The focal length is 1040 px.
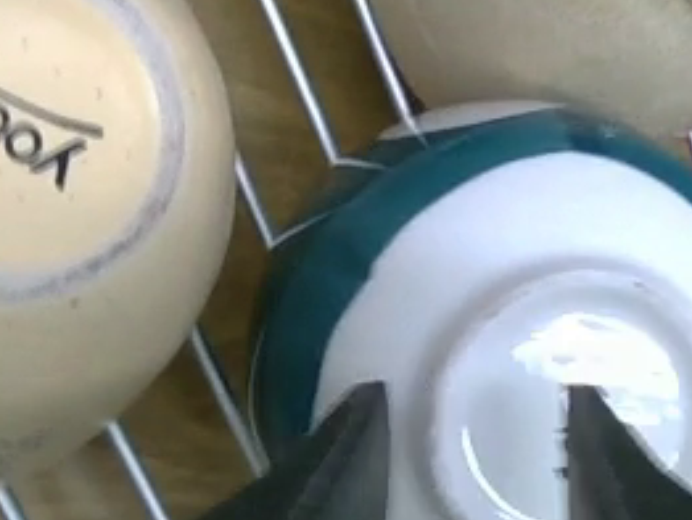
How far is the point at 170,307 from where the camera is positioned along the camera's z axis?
0.581 ft

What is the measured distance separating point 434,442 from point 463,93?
0.319 feet

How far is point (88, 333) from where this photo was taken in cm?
16.0

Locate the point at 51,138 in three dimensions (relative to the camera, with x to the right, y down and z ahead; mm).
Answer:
(-39, -16, 147)

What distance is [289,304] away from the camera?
19.4 centimetres

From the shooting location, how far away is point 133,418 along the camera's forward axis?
0.858 feet

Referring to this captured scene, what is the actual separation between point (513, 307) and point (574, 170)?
31 millimetres

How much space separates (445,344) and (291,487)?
0.06 metres

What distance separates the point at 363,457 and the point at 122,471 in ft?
0.41

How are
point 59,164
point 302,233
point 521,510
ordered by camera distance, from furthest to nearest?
point 302,233 > point 521,510 > point 59,164

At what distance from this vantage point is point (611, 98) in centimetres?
22.9

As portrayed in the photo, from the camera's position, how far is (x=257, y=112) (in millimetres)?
282

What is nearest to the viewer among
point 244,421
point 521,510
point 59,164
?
point 59,164

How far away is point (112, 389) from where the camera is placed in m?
0.18

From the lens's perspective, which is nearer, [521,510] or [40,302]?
[40,302]

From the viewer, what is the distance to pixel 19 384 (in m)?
0.15

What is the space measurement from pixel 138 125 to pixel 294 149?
131mm

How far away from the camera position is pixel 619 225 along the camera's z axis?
18.9cm

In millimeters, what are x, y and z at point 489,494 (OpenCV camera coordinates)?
(25, 41, 181)

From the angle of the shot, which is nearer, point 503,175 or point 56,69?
point 56,69

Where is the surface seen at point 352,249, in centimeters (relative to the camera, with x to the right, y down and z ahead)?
(0.2, -0.2, 18.9)

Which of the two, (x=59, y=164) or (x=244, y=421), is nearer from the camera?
(x=59, y=164)

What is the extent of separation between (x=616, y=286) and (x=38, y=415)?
98 millimetres
